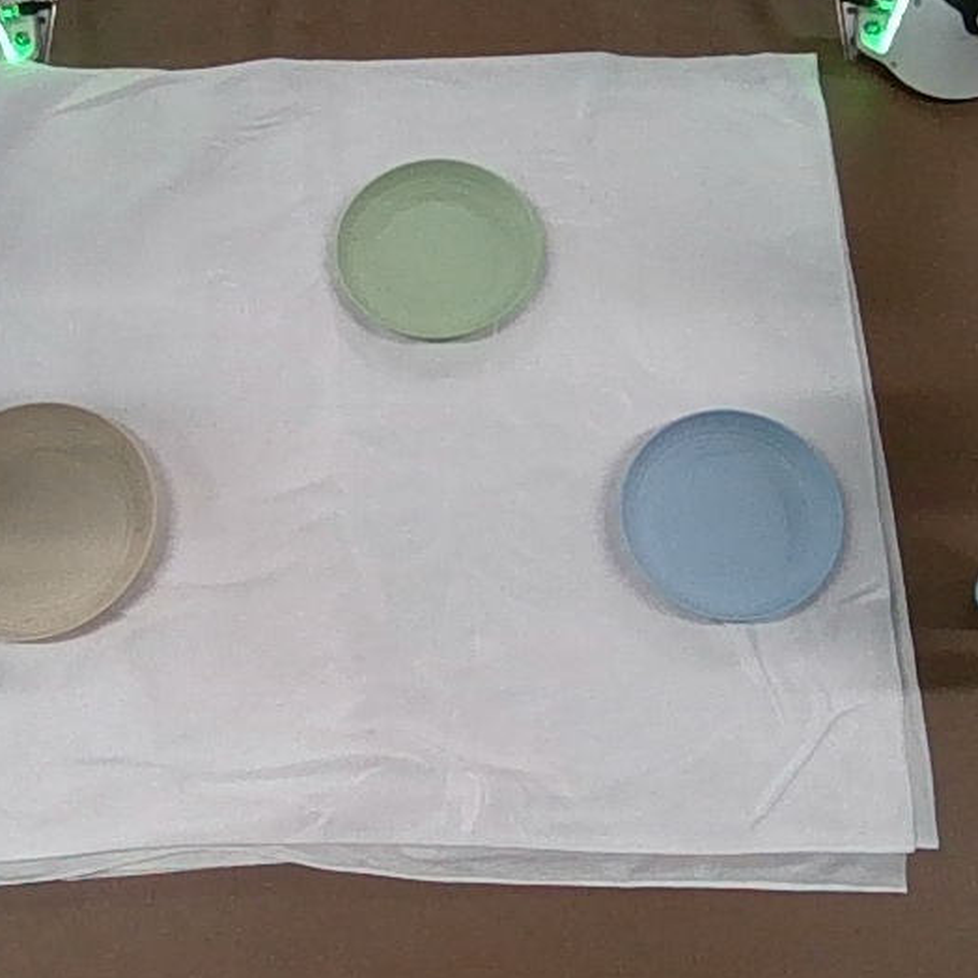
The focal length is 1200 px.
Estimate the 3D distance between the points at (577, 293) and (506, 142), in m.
0.18
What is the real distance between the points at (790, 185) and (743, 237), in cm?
8.5
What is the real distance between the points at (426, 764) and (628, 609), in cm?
22.7
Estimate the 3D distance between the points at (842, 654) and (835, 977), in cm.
26.8
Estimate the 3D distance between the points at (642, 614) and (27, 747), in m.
0.55
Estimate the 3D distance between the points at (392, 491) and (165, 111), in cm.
49.6
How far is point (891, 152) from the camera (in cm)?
125.5
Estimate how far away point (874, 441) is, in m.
1.13
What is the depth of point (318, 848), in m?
1.01
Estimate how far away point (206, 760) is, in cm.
104.1
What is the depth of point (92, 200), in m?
1.24
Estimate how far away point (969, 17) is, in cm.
117.8
